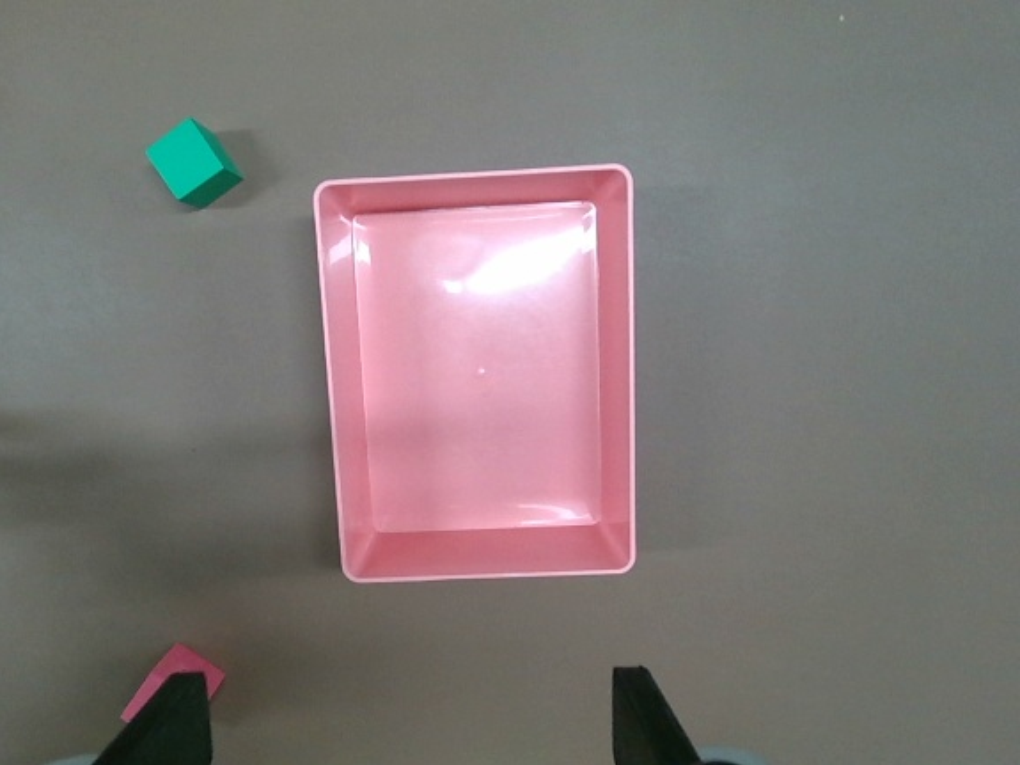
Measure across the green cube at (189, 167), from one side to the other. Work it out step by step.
Physical span ≈ 5.5 cm
Edge pixels: (168, 184), (220, 144)
Apparent span = √((220 - 168)² + (184 - 144)²) = 66 px
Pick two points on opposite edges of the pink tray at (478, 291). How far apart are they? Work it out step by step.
Physical span ≈ 32.4 cm
Edge pixels: (472, 174), (489, 575)
Apparent span = √((489 - 472)² + (575 - 174)²) = 401 px
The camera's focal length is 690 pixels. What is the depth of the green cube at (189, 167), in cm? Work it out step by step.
Distance from the camera = focal length · physical span / apparent span = 690 · 5.5 / 66 = 57.5 cm
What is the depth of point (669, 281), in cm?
61.4
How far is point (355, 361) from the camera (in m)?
0.622
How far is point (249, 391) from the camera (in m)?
0.647
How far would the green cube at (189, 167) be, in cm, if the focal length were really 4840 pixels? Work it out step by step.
Distance from the camera = focal length · physical span / apparent span = 4840 · 5.5 / 66 = 403.3 cm
